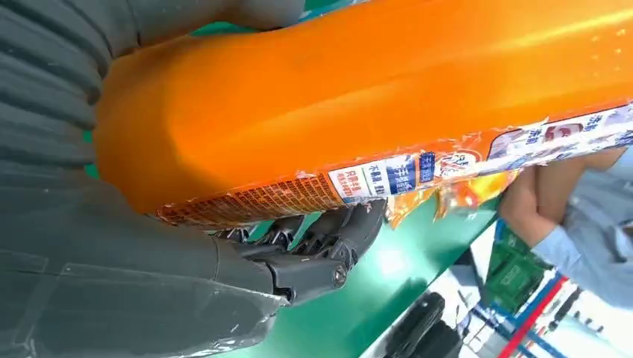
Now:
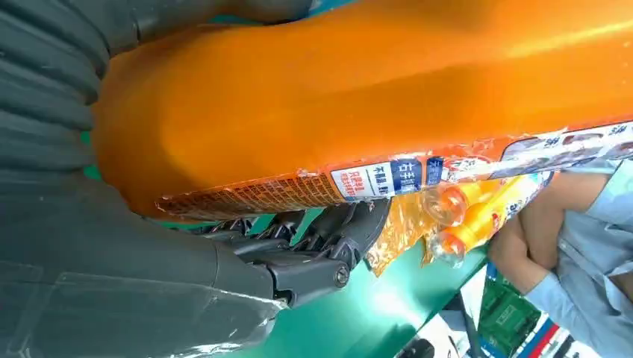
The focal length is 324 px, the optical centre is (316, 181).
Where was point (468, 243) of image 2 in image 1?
[481, 196]
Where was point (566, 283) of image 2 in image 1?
[574, 235]
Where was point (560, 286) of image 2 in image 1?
[569, 238]
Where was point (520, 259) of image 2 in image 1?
[530, 214]
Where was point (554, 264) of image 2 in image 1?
[561, 219]
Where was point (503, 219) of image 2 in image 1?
[516, 173]
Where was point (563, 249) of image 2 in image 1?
[574, 205]
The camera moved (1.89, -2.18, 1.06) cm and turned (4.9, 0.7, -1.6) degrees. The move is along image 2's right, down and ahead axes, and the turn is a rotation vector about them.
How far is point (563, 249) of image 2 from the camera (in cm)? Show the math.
Same point in image 1: (574, 205)
Lens distortion: small
With the camera's turn undone = (574, 205) rotated by (-4.9, -0.7, 1.6) degrees = (569, 240)
Parallax in y = 240 - 249 = -9 px, too small to triangulate
Depth ≈ 59.2 cm
